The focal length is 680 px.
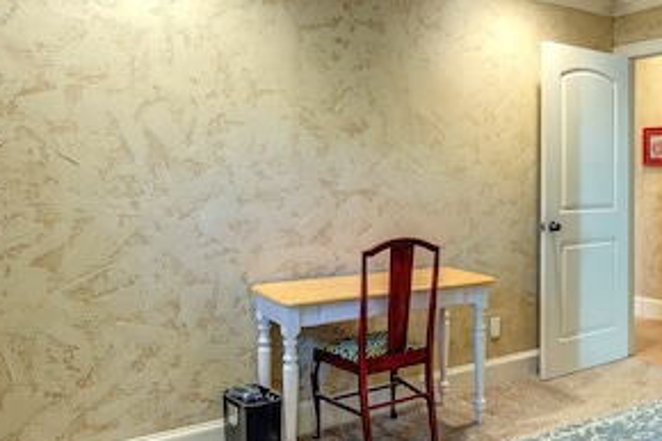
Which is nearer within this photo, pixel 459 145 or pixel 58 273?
pixel 58 273

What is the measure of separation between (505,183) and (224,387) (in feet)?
6.23

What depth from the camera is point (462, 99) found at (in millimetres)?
3782

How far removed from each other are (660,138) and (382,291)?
3.70 meters

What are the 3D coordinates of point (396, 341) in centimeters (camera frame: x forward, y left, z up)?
(310, -31, -54)

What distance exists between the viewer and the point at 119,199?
302 cm

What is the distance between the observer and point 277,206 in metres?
3.33

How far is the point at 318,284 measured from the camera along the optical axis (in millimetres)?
3226

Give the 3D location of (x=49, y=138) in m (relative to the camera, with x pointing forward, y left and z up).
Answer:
(2.89, 1.04, 0.33)

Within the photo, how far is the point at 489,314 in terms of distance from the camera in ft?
13.0

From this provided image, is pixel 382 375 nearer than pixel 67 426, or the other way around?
pixel 67 426

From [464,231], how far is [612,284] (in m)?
1.20

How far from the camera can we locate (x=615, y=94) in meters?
4.10

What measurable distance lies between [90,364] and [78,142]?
0.88m

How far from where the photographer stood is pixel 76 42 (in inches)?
114

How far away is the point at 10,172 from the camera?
284 cm

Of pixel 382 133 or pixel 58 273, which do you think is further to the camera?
pixel 382 133

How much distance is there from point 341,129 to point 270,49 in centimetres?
51

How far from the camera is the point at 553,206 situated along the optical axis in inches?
154

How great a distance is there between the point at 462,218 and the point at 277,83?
1302mm

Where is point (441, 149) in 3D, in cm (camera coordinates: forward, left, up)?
(374, -63, 40)
